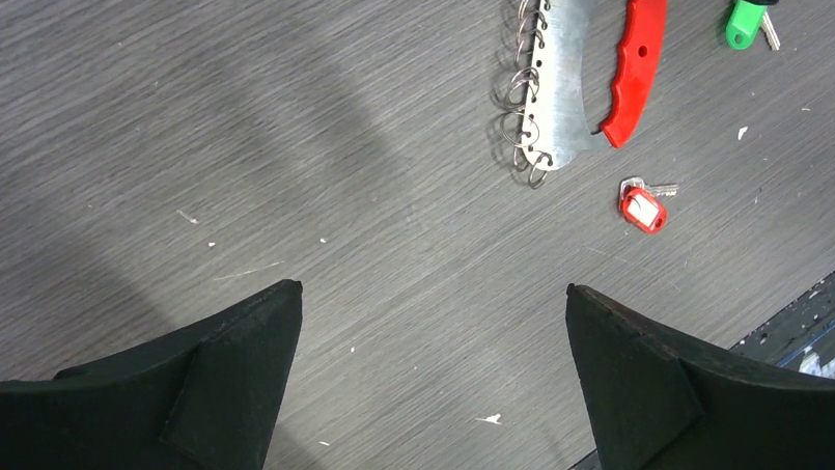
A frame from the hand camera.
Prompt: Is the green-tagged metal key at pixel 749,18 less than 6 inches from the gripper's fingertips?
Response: Nope.

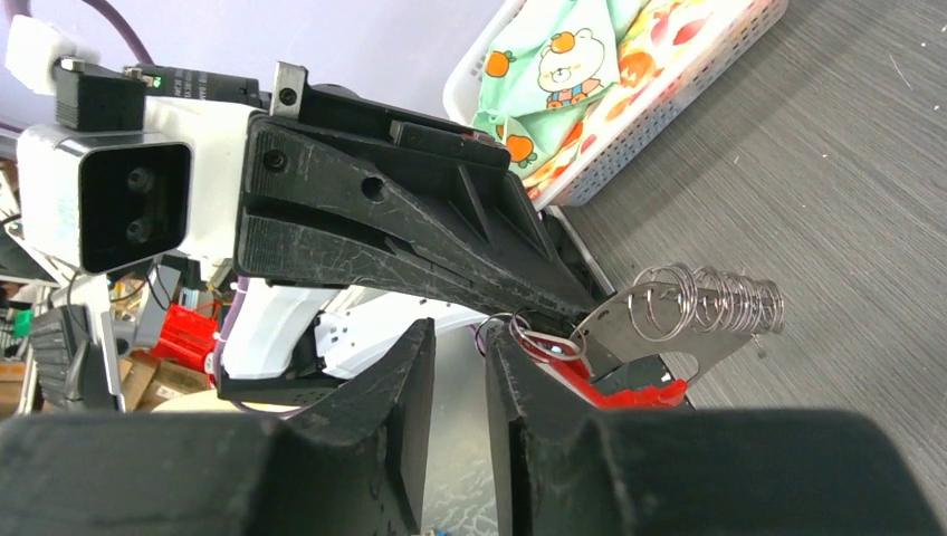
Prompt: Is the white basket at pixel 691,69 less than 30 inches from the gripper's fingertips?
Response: Yep.

